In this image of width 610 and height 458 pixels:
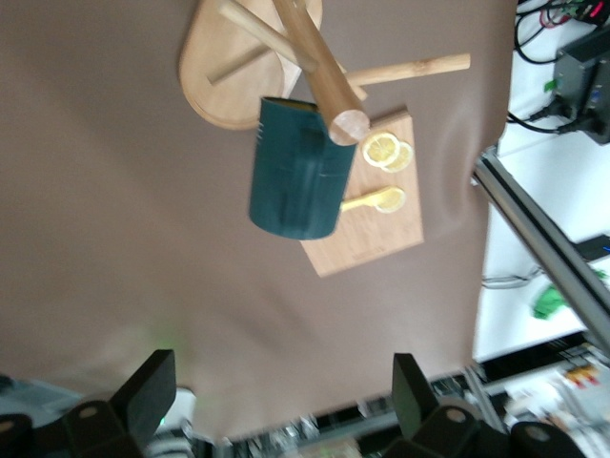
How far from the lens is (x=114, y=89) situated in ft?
1.474

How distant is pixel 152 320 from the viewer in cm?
83.3

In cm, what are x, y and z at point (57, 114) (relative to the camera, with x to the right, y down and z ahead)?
(-31.3, -14.7, 45.7)

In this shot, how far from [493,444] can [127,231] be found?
2.088 ft

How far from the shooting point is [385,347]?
1247mm

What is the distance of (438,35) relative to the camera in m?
0.483

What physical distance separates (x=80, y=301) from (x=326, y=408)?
4.056 feet

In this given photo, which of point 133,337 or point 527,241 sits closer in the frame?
point 527,241

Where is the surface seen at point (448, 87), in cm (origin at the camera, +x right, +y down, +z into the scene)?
(20.7, -21.5, 54.2)

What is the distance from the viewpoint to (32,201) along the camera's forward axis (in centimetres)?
54.2

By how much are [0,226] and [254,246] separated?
0.403 m

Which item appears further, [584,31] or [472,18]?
[584,31]

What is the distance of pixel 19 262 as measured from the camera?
625mm

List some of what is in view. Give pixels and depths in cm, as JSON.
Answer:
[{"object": "cup", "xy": [294, 172], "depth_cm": 25.3}, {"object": "post", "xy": [324, 72], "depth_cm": 23.6}]

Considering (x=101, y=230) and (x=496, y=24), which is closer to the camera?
(x=496, y=24)

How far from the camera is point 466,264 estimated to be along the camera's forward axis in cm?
93.8

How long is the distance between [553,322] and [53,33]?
1.671 metres

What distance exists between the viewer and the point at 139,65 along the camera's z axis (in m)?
0.435
